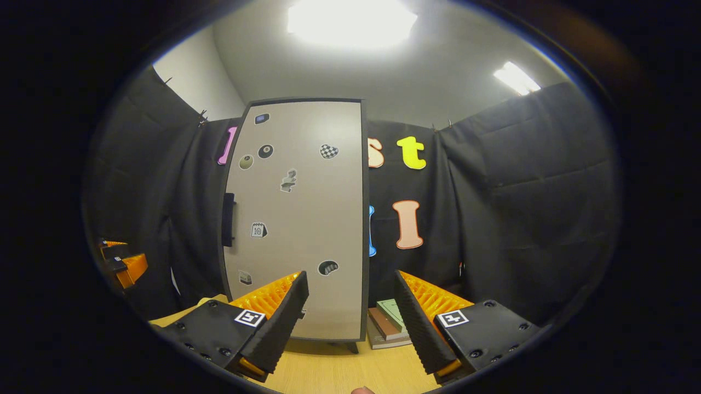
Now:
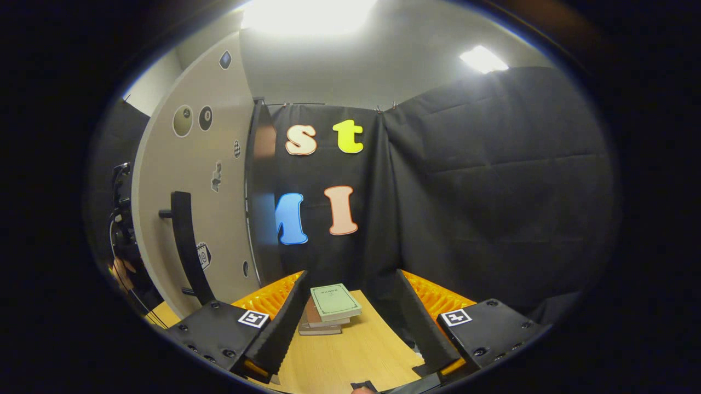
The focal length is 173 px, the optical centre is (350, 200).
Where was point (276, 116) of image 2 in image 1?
hidden
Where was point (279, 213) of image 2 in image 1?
hidden
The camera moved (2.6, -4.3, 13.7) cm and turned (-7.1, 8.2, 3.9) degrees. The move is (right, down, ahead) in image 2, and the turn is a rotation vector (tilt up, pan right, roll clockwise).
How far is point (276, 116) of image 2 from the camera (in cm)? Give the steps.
Same point in image 1: hidden, so can't triangulate
Depth ≈ 87.0 cm
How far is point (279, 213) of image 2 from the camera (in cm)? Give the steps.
Same point in image 1: hidden, so can't triangulate
Depth ≈ 77.6 cm
